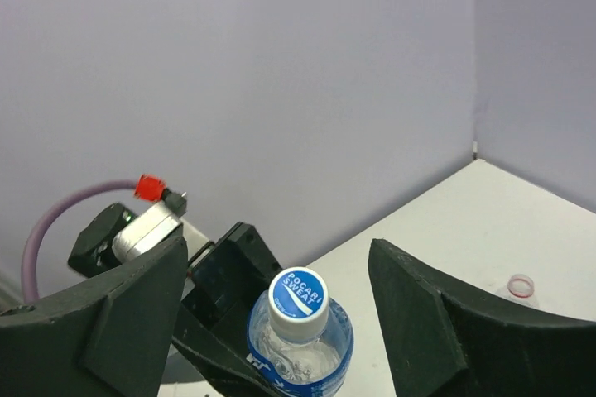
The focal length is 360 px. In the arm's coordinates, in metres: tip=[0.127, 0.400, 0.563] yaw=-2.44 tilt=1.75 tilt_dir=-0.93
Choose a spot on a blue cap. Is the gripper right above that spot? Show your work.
Blue cap: pixel (298, 295)
Where the gripper would land: (305, 301)
Error right in the image ≈ -0.002 m
Error up in the image ≈ 0.002 m
Image right, in the arm's axes = (cos(yaw), sin(yaw)) = (cos(-2.44), sin(-2.44)) = (-0.764, -0.645)
Image up, in the arm's axes = (-sin(yaw), cos(yaw)) = (0.645, -0.764)
Move = error right × image right + error up × image up = -0.002 × (-0.764, -0.645) + 0.002 × (0.645, -0.764) = (0.003, 0.000) m
Goal = tip + move = (0.127, 0.400) + (0.003, 0.000) = (0.130, 0.400) m
Distance to move = √(0.003² + 0.000²) = 0.003 m
Lined up (within 0.02 m)? 0.003 < 0.02, so yes
